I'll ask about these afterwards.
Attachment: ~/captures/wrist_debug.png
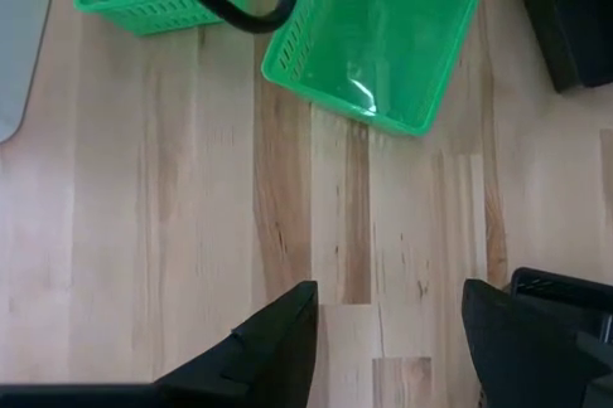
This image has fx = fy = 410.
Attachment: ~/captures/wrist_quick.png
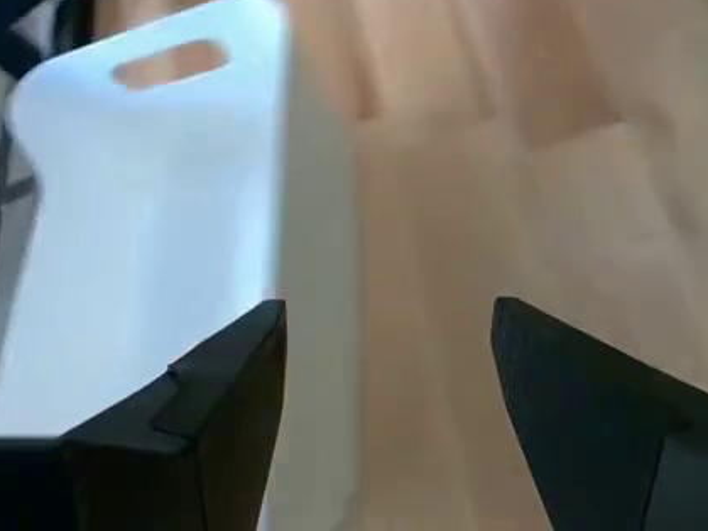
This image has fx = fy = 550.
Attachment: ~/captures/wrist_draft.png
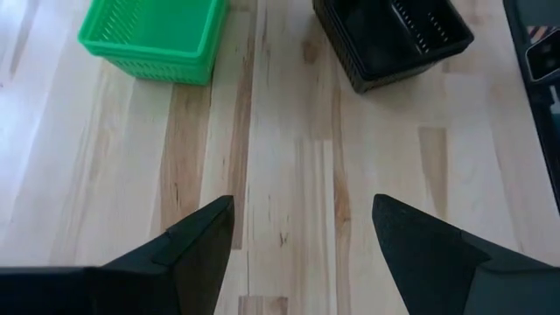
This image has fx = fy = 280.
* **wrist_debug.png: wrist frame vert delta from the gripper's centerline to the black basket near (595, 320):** down by 112 millimetres
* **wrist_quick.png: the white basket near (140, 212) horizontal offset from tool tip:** left by 122 millimetres
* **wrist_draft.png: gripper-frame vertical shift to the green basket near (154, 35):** up by 81 millimetres
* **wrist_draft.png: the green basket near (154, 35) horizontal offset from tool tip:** left by 163 millimetres
